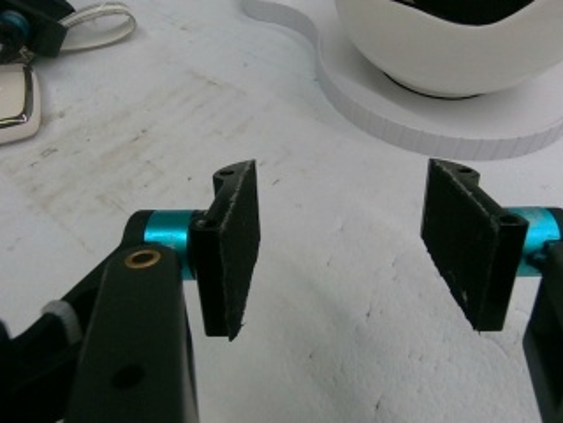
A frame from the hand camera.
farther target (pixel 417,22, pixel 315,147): pixel 315,147
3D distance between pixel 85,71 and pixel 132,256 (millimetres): 234
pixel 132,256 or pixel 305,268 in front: pixel 132,256
